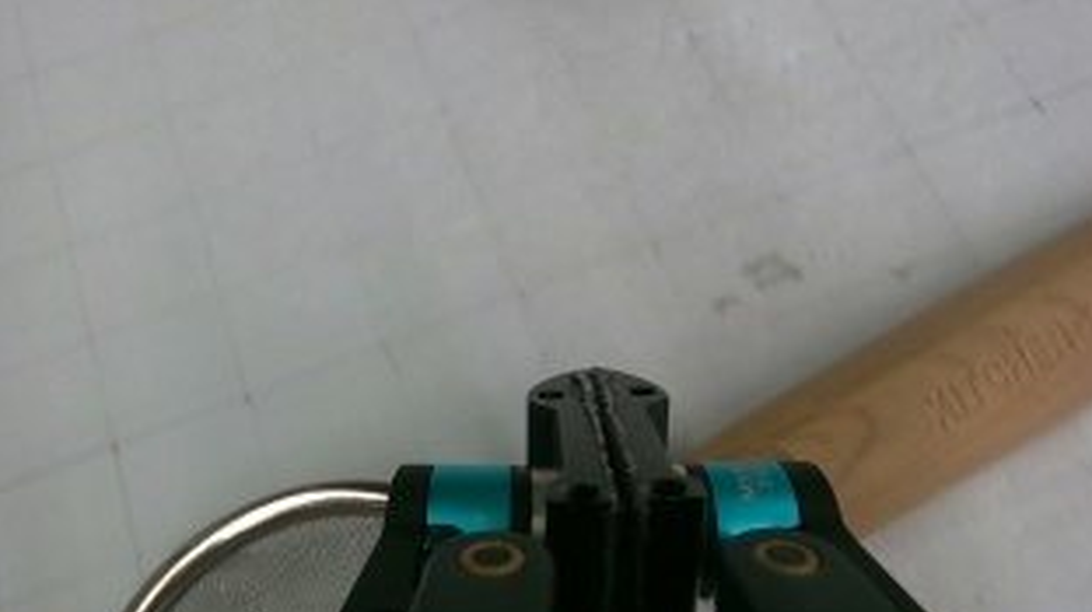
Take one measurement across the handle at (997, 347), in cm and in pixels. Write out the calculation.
Physical size ~ 2.3 cm
Endpoints: (964, 291), (1046, 429)
Size in pixels = sqrt((1046 - 964)**2 + (429 - 291)**2) = 161 px
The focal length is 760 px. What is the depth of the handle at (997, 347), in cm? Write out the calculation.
Depth = focal length * physical size / size in pixels = 760 * 2.3 / 161 = 10.9 cm
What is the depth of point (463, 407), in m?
0.12
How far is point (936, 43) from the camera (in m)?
0.13
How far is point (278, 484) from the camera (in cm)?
12.1
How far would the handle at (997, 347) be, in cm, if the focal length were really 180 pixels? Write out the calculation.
Depth = focal length * physical size / size in pixels = 180 * 2.3 / 161 = 2.6 cm
